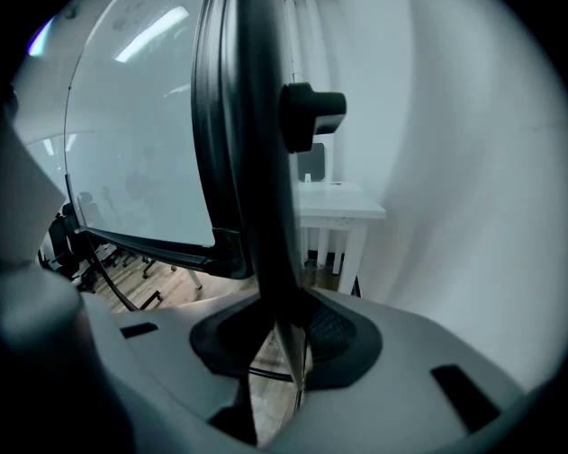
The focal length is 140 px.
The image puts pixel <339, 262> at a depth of 1358 millimetres.
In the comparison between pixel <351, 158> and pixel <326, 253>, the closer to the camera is pixel <351, 158>.
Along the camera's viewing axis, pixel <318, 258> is 1426 millimetres out.
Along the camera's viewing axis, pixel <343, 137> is 884 millimetres out.
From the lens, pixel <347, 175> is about 1000 millimetres away.
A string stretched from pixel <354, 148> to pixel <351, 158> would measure 79 millimetres.
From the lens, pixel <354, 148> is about 879 millimetres away.
